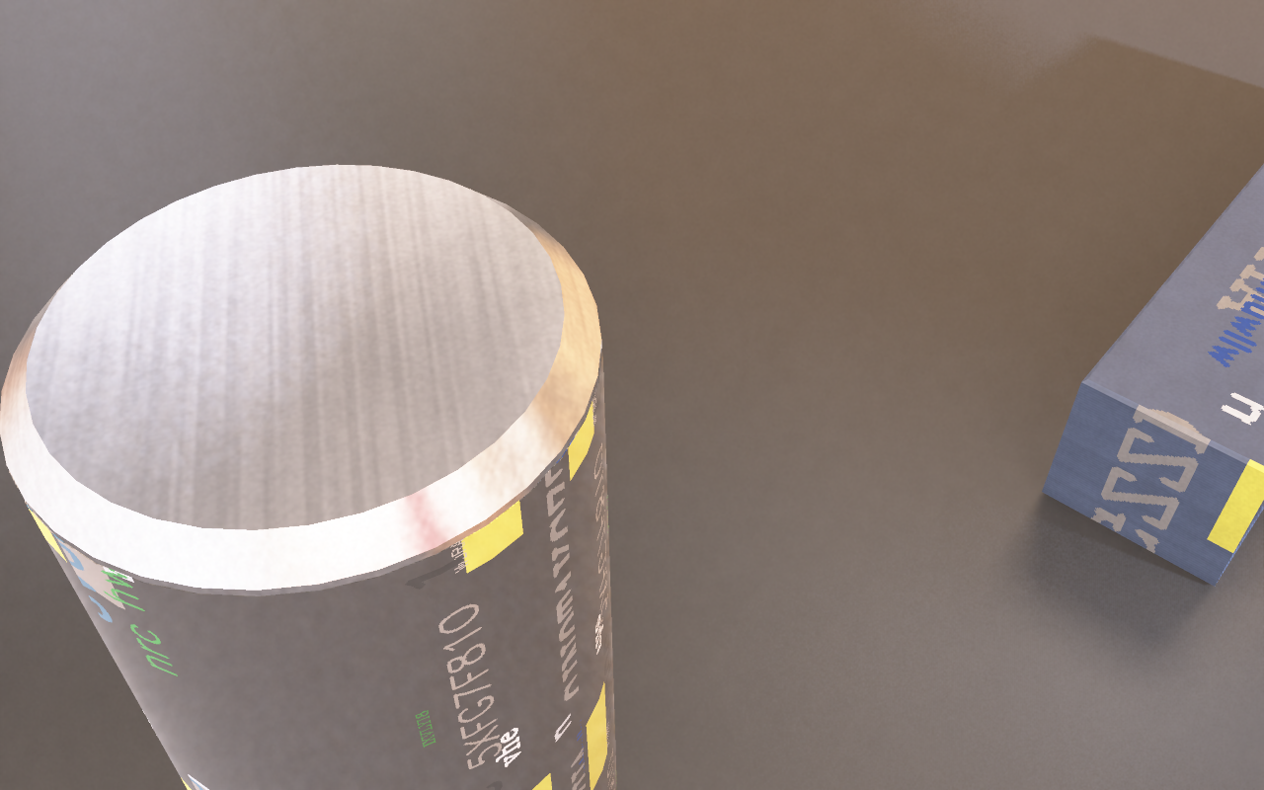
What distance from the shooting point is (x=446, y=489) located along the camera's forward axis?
0.12 meters

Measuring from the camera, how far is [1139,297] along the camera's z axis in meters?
0.32

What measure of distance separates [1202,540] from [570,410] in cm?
17.5

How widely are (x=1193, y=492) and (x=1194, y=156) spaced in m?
0.15

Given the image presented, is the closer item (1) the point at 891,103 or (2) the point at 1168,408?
(2) the point at 1168,408

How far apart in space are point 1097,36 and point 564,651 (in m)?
0.34

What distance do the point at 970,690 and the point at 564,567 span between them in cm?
13.0

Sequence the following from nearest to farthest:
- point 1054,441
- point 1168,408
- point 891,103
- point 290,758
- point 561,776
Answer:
point 290,758 → point 561,776 → point 1168,408 → point 1054,441 → point 891,103

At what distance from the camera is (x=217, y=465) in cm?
12.4

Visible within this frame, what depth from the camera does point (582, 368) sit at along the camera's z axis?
0.14 meters

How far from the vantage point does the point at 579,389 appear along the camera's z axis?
13.5cm

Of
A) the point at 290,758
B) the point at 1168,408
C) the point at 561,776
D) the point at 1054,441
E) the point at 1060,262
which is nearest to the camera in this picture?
the point at 290,758

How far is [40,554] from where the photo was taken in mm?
268

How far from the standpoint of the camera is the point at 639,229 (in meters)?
0.34

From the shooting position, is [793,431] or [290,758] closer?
[290,758]

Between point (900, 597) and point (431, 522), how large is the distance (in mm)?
159

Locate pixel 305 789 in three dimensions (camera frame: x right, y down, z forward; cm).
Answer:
(-3.8, 4.7, 14.8)

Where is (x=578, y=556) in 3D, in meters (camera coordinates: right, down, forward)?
(-0.006, 0.019, 0.147)

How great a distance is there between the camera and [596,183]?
35.7cm

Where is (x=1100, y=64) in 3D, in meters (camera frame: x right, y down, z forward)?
(0.149, -0.105, 0.398)

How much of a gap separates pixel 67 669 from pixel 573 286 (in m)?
0.16

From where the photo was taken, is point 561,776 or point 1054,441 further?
point 1054,441

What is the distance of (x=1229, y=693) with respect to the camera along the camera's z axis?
243 mm
